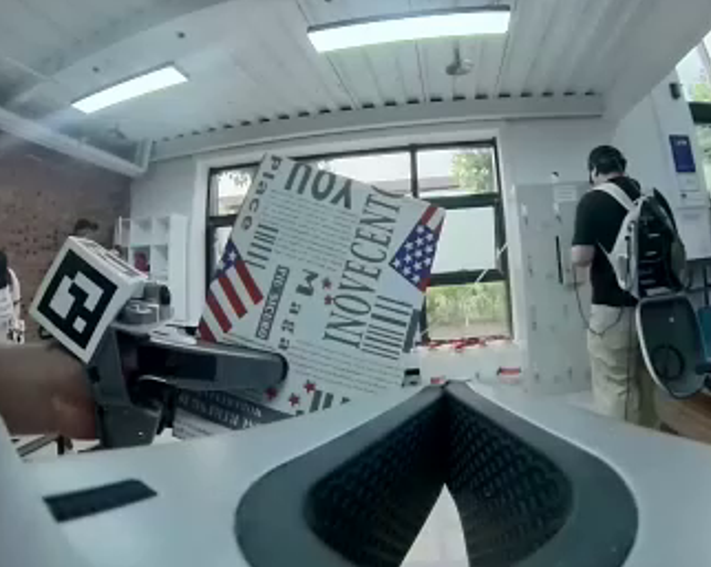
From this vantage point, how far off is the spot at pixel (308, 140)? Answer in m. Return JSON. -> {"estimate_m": 3.67}
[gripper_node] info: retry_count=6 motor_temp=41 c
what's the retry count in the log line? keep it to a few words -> 6 retries
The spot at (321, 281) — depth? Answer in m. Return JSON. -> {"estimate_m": 0.28}
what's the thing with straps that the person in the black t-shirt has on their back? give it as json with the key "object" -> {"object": "backpack"}
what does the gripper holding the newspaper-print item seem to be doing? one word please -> holding
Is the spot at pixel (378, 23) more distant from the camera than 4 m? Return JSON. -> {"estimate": false}
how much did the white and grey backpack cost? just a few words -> can't tell from the photo
